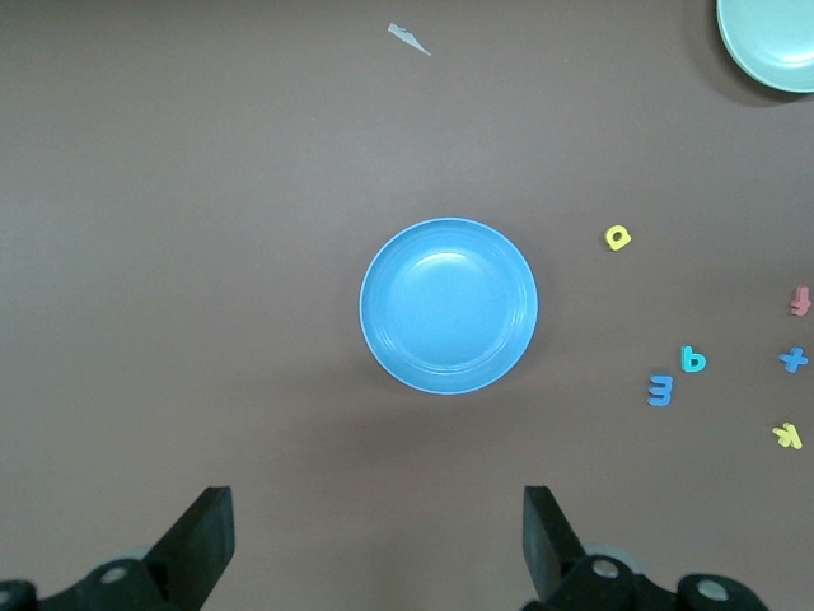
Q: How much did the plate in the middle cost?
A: Can't tell from the photo.
Q: I'm about to grab the blue plate at (449, 306). How wide is it? Report lengths in cm. Return JSON.
A: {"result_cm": 20.0}
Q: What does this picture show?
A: A robot gripper's black fingers reach in at the bottom of a grayish-brown surface holding a blue plate, part of a pale turquoise dish and several small colorful letter-like shapes.
